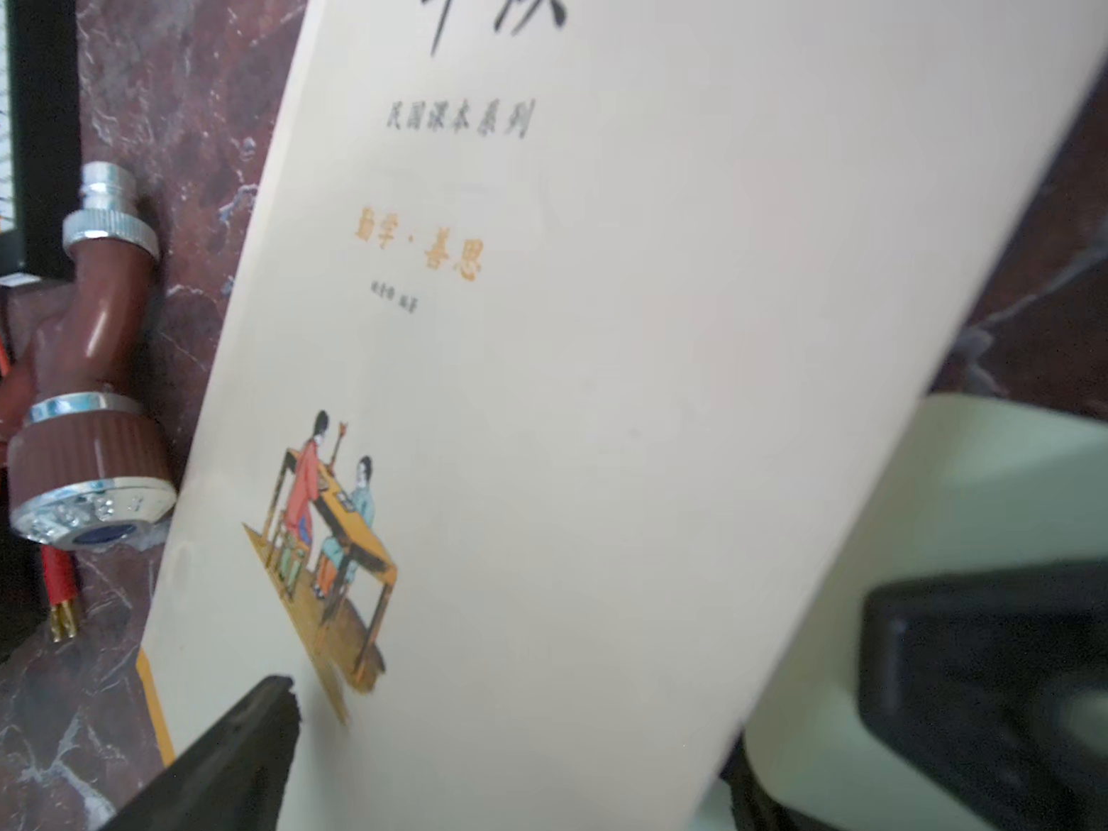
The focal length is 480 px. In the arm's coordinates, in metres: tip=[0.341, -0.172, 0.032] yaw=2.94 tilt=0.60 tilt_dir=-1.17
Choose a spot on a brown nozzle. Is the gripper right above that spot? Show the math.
Brown nozzle: pixel (59, 424)
Where the gripper would land: (537, 649)
Gap right in the image ≈ -0.134 m
Gap up in the image ≈ 0.051 m
Image right, in the arm's axes = (cos(yaw), sin(yaw)) = (cos(2.94), sin(2.94)) = (-0.980, 0.200)
Image up, in the arm's axes = (-sin(yaw), cos(yaw)) = (-0.200, -0.980)
Move = gap right * image right + gap up * image up = -0.134 * (-0.980, 0.200) + 0.051 * (-0.200, -0.980) = (0.121, -0.077) m
New position = tip + move = (0.341, -0.172) + (0.121, -0.077) = (0.462, -0.249) m
Length of the move = sqrt(0.121^2 + (-0.077)^2) = 0.143 m
Lined up (within 0.02 m)? 0.143 >= 0.02, so no
